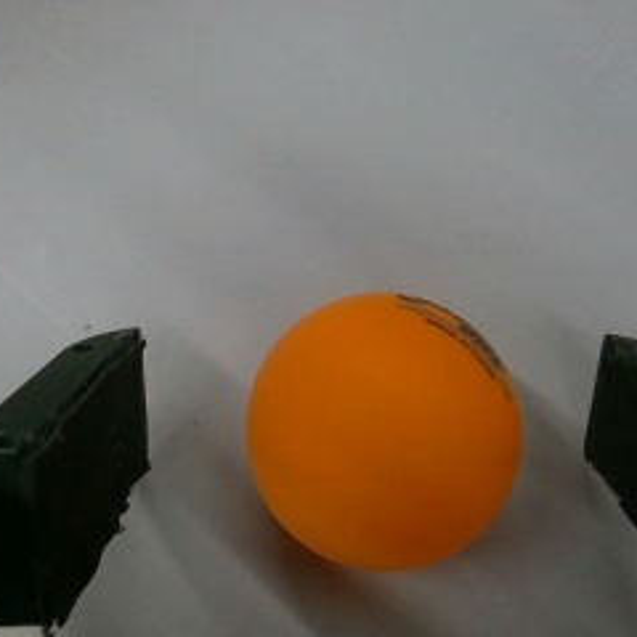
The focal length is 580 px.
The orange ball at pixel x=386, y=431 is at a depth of 0.07 metres.
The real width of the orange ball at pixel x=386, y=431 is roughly 0.04 metres.
